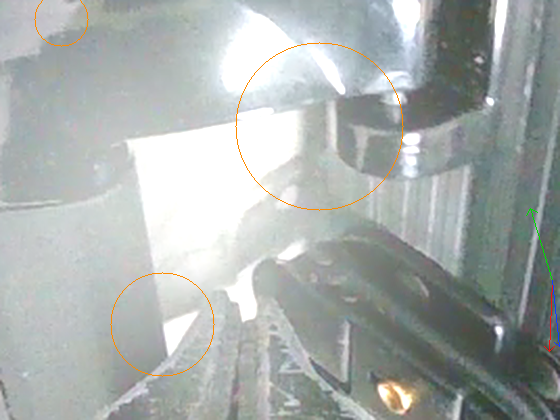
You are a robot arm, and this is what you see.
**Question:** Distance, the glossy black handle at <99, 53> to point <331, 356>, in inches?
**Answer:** approx. 2.7 inches

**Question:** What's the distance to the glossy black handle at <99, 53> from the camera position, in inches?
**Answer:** approx. 3.4 inches

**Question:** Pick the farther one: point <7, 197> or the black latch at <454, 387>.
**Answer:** the black latch at <454, 387>

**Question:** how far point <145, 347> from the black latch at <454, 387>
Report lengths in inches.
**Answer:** approx. 1.6 inches

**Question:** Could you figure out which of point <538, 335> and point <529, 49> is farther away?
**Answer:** point <538, 335>

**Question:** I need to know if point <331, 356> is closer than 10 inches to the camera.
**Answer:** yes

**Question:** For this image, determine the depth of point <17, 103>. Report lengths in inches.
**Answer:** approx. 3.5 inches

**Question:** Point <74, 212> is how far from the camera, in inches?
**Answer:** approx. 3.9 inches

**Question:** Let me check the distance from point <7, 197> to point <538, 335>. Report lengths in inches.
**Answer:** approx. 2.7 inches

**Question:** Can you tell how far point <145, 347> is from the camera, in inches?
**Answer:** approx. 4.6 inches

